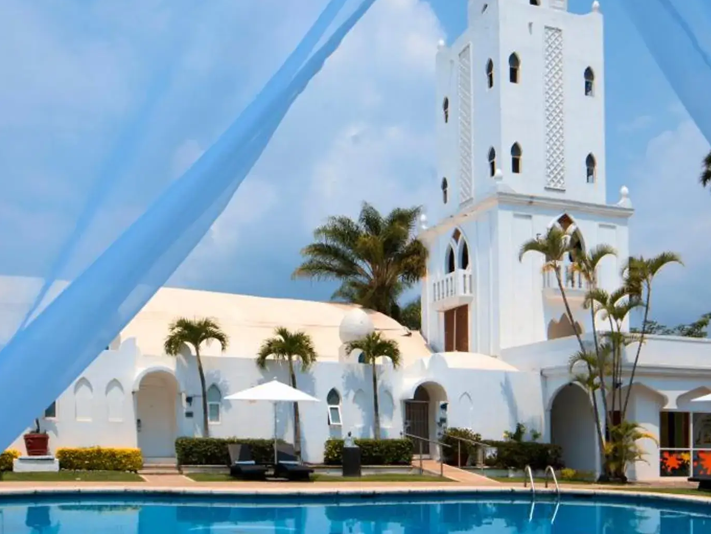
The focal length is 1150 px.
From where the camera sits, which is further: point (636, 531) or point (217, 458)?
point (217, 458)

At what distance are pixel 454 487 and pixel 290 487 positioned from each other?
9.87 ft

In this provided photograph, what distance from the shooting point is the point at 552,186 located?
32440mm

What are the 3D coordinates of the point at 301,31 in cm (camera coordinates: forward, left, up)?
(297, 14, 61)

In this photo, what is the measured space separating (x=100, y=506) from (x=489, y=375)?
12.1m

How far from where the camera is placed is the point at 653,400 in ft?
86.8

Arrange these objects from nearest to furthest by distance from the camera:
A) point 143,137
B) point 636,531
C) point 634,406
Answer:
1. point 143,137
2. point 636,531
3. point 634,406

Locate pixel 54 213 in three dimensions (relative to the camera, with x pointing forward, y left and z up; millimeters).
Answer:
(2812, 717, 132)

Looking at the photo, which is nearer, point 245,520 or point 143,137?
point 143,137

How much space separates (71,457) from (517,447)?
9.82 m

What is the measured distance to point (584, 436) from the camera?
2979 centimetres

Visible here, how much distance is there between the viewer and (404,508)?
1934 cm

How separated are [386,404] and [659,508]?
11.4 meters

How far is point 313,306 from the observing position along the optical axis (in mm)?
36863

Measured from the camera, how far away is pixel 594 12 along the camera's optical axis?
33.2 meters

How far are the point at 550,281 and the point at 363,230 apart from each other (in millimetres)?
9592

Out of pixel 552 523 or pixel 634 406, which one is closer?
pixel 552 523

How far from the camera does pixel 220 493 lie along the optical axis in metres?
19.6

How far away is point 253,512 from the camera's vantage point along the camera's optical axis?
18254 mm

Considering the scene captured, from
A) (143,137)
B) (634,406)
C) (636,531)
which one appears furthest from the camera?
(634,406)

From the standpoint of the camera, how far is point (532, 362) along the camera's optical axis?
29162 mm

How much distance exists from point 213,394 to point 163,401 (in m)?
1.91

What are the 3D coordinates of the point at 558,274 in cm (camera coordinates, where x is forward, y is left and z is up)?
(2531, -450, -17)
